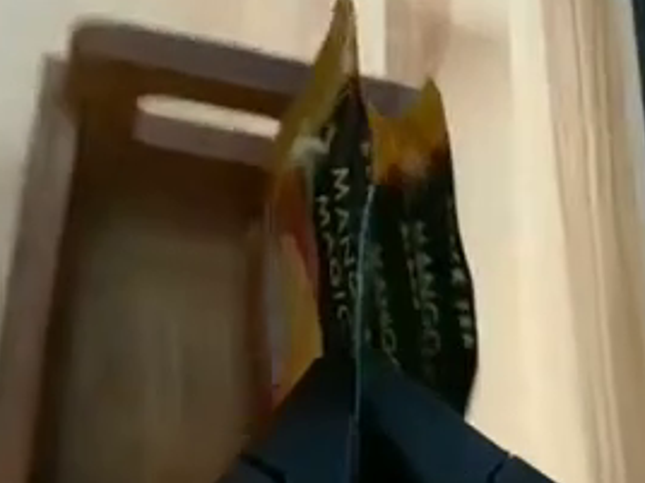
The distance between the lens and the spot at (338, 191) is 12 cm.
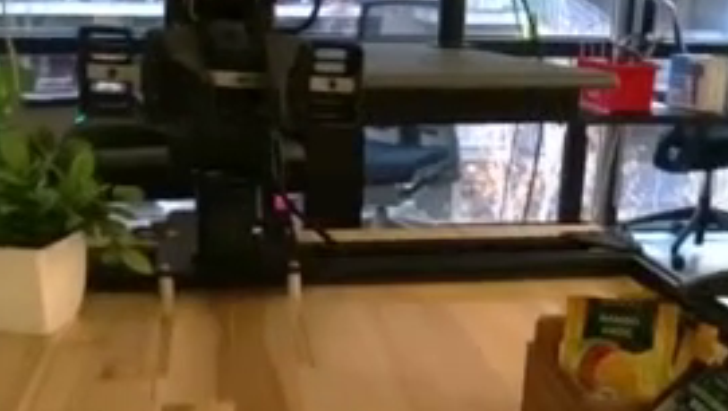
The distance between the lens and the spot at (455, 178) is 334 cm.
